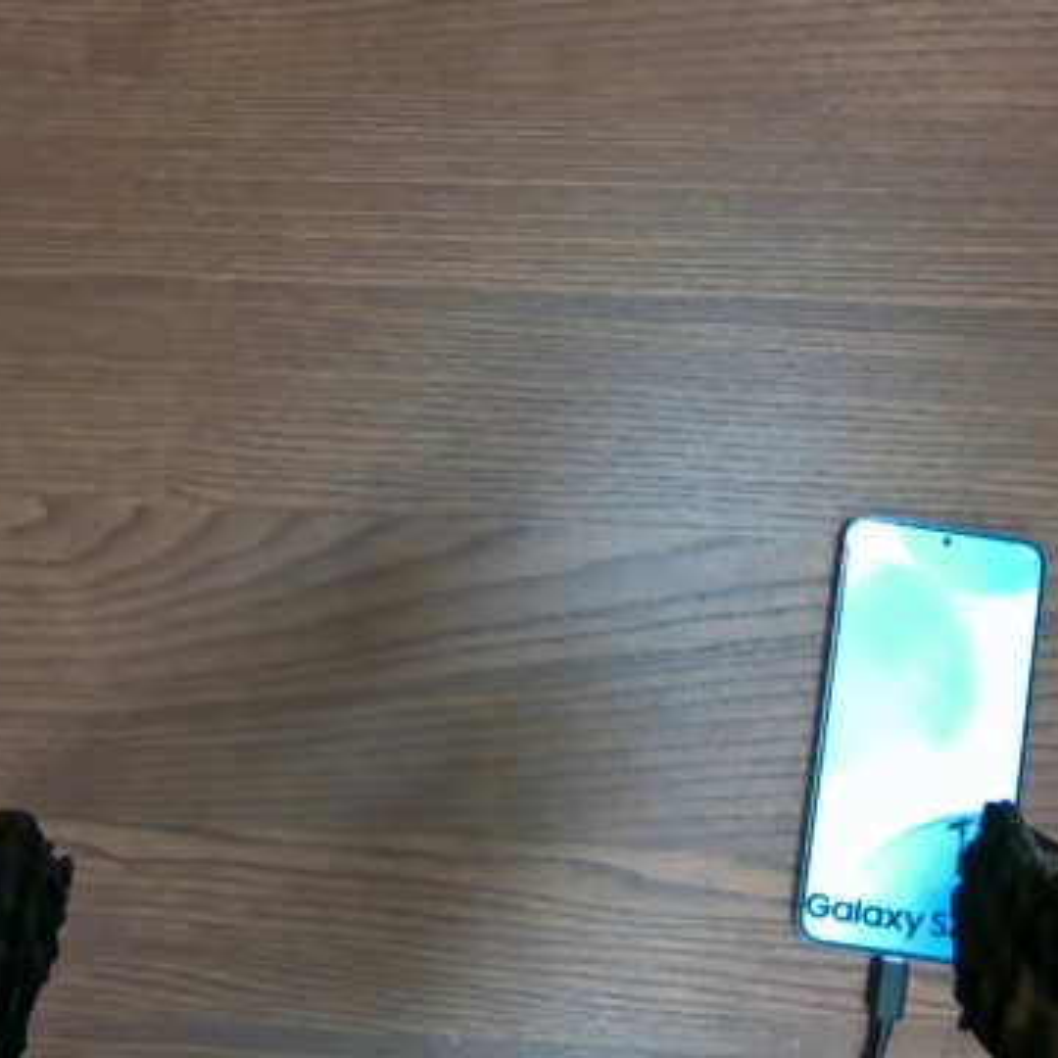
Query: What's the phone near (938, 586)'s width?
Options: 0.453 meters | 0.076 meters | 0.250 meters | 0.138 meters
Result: 0.076 meters
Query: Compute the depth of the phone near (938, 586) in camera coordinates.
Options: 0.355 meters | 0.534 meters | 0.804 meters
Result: 0.355 meters
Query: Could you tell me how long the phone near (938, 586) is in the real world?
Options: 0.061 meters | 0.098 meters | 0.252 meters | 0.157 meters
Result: 0.157 meters
